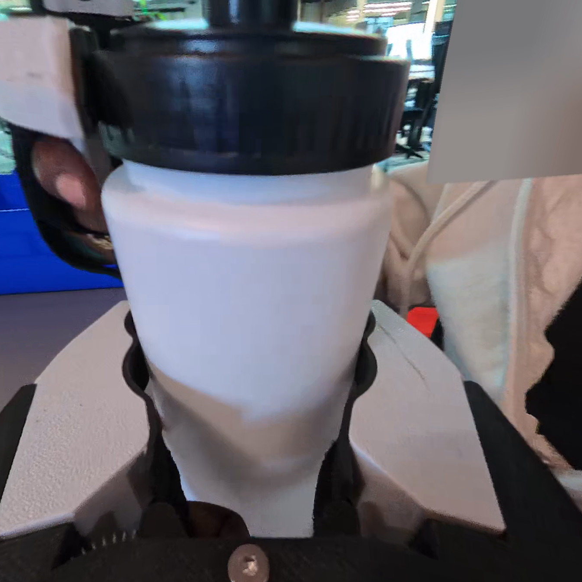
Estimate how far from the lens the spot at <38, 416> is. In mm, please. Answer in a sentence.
The spot at <38, 416> lies at roughly 69 mm from the camera.
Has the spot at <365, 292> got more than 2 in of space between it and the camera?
yes
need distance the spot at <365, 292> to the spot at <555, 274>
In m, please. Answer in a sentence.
A straight line from the spot at <365, 292> to the spot at <555, 274> would be 0.128 m long.
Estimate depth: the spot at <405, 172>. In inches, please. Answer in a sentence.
Seen from the camera, the spot at <405, 172> lies at a depth of 11.0 in.
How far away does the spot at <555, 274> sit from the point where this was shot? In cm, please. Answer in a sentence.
The spot at <555, 274> has a depth from the camera of 16.8 cm.
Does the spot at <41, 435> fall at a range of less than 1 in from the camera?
no
